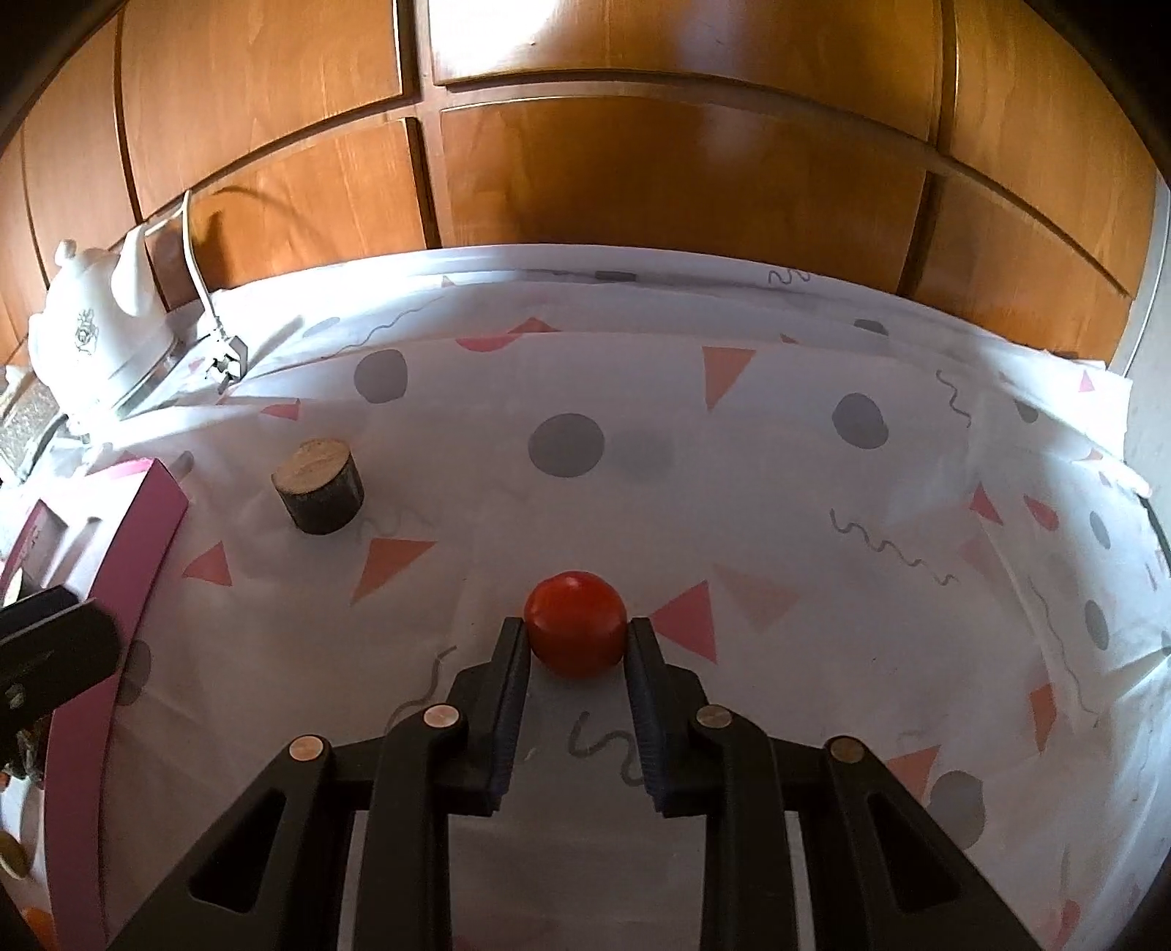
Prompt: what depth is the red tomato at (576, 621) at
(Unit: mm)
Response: The depth is 109 mm.

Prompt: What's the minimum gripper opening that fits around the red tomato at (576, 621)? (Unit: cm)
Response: Around 2.6 cm across.

